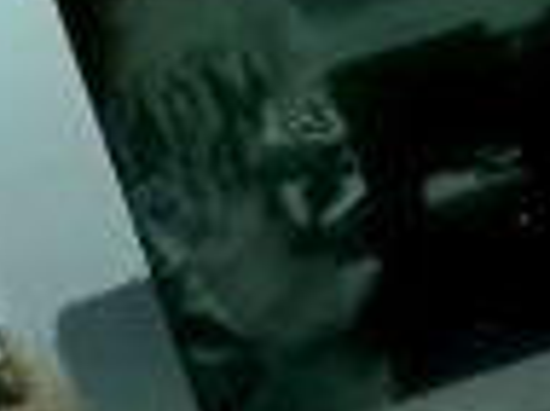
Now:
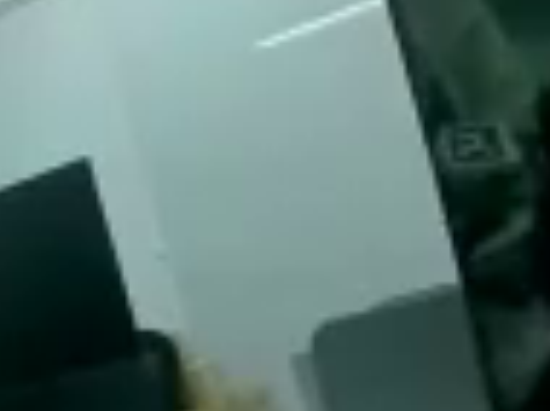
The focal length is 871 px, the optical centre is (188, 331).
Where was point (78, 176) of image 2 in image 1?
out of view
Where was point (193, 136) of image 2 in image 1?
[6, 128]
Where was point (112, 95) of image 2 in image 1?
out of view
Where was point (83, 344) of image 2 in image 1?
out of view
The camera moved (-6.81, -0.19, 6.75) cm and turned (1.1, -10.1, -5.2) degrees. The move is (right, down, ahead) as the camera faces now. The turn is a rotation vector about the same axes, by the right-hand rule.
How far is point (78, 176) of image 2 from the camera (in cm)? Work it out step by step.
Match in image 1: out of view, so can't triangulate
Estimated depth ~ 91.3 cm
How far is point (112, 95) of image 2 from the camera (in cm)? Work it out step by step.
Match in image 1: out of view, so can't triangulate
Estimated depth ~ 315.1 cm
